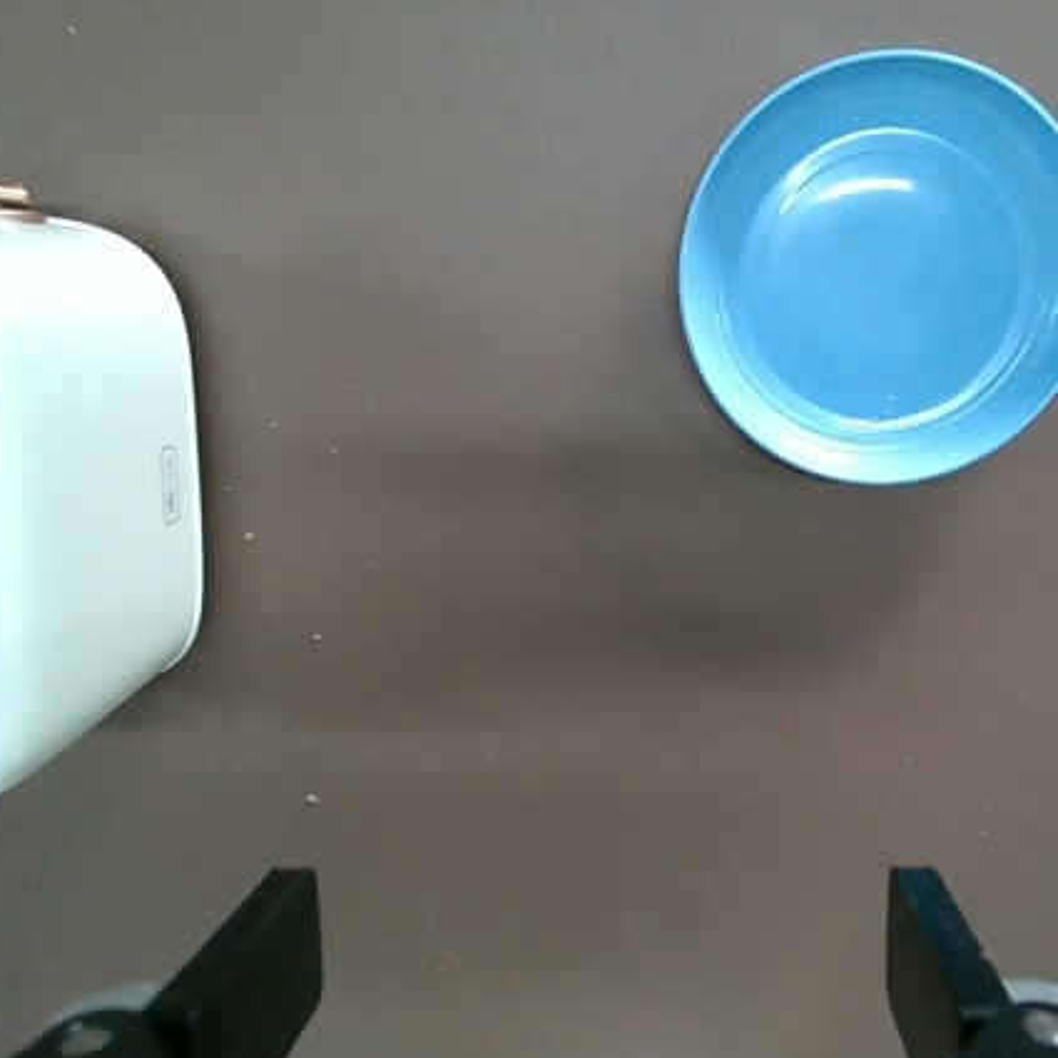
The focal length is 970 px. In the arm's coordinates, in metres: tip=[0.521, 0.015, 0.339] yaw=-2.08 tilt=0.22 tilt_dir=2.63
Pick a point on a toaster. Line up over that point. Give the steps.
Toaster: at (38, 516)
Going straight down, the gripper lands at: (647, 440)
Gap right in the picture: about -0.227 m
Gap up in the picture: about 0.006 m (measured in the arm's xy plane; from this camera angle, the point appears below the landing spot)
Picture right, in the arm's axes = (cos(yaw), sin(yaw)) = (cos(-2.08), sin(-2.08)) = (-0.487, -0.873)
Picture up, in the arm's axes = (-sin(yaw), cos(yaw)) = (0.873, -0.487)
Move = gap right * picture right + gap up * picture up = -0.227 * (-0.487, -0.873) + 0.006 * (0.873, -0.487) = (0.116, 0.195) m
New position = tip + move = (0.521, 0.015) + (0.116, 0.195) = (0.637, 0.210) m
Length of the move = sqrt(0.116^2 + 0.195^2) = 0.227 m
Already lined up (within 0.02 m)? 0.227 >= 0.02, so no
